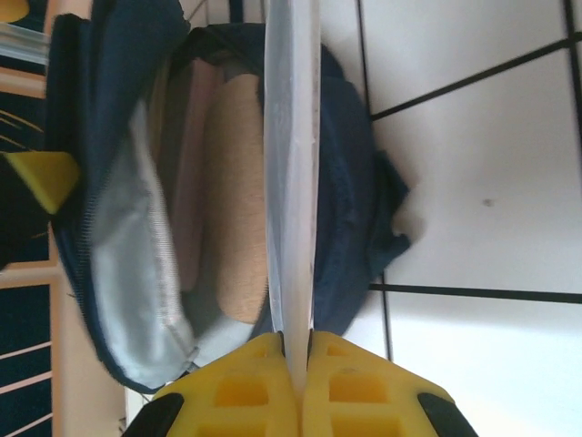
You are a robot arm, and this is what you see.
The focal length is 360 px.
The distance between the lens and pixel 519,260 is 15 centimetres.
The segment joining pixel 354,360 and pixel 144,17 has a length of 19 centimetres.
The distance between the lens and pixel 445,386 is 18 centimetres.
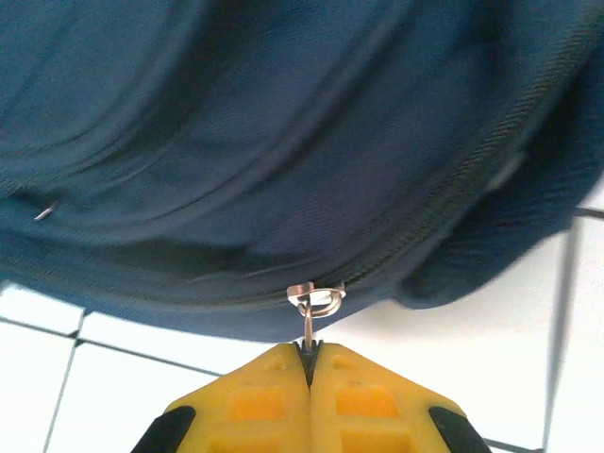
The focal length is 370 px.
The distance between the lens and pixel 372,333 is 16 centimetres.
The segment joining pixel 270,374 and pixel 92,343 has a length of 13 centimetres.
The distance between the lens and pixel 270,374 is 8 centimetres.
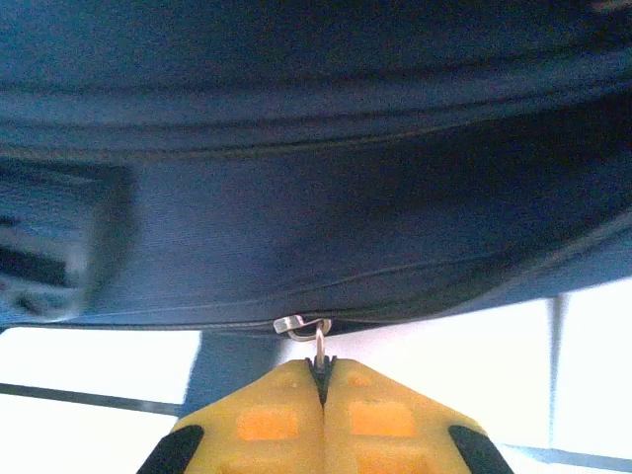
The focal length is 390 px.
The distance between the lens and pixel 50,393 is 12 centimetres.
The segment joining pixel 608,264 and pixel 163,184 has a length of 13 centimetres.
The distance between the lens and pixel 163,184 is 12 centimetres.
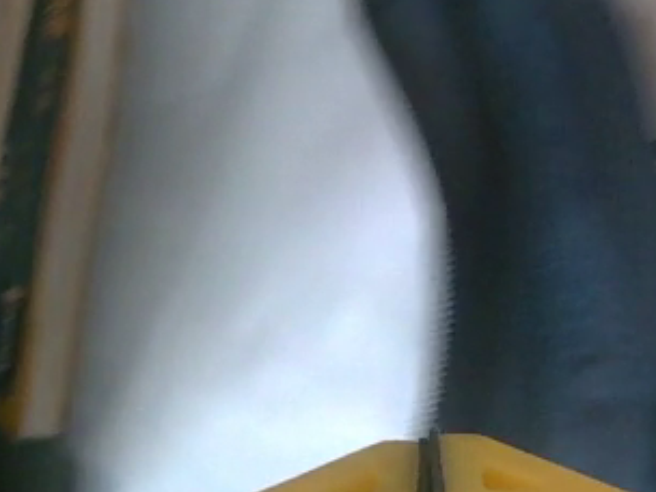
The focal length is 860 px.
The distance between the lens and pixel 100,316 is 31 centimetres.
The segment joining pixel 493,326 and pixel 100,316 has a length of 18 centimetres.
The distance between the lens and pixel 497,145 is 17 centimetres.
